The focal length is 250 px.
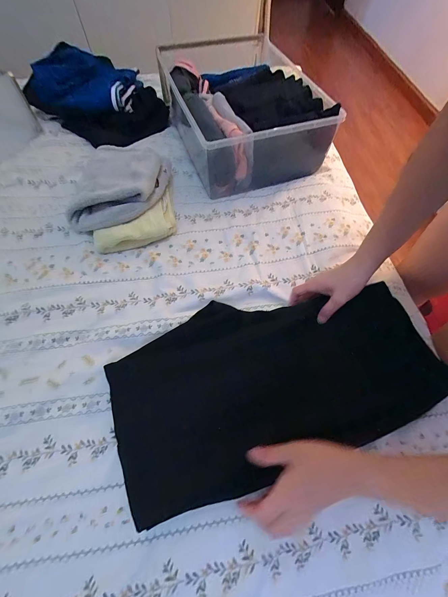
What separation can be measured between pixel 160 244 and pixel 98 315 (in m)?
0.183

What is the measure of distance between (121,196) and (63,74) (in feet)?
1.623

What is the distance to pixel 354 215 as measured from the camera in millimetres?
577

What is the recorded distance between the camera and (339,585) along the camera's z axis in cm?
29.3

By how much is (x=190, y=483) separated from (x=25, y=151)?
830 millimetres

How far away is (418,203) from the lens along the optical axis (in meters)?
0.328

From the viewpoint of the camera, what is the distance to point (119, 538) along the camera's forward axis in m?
0.305

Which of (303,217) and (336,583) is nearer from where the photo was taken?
(336,583)

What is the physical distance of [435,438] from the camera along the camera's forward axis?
1.160ft

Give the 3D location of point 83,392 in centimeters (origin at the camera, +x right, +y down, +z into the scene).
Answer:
(-21.6, 14.5, 38.4)

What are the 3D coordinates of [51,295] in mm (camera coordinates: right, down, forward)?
(-311, -6, 450)

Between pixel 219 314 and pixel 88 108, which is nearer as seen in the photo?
pixel 219 314

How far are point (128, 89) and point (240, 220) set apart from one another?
0.512 meters

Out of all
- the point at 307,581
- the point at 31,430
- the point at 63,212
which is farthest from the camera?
the point at 63,212

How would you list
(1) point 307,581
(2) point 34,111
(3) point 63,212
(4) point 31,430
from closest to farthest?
1. (1) point 307,581
2. (4) point 31,430
3. (3) point 63,212
4. (2) point 34,111

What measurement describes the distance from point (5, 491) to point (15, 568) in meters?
0.083

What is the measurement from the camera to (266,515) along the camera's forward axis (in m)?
0.274

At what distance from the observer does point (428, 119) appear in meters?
1.891

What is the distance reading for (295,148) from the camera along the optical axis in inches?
22.28

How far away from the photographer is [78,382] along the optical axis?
0.389 metres

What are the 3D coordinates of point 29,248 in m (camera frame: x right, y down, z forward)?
(-0.393, -0.102, 0.503)

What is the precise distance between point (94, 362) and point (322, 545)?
396mm

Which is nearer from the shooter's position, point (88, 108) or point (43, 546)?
point (43, 546)
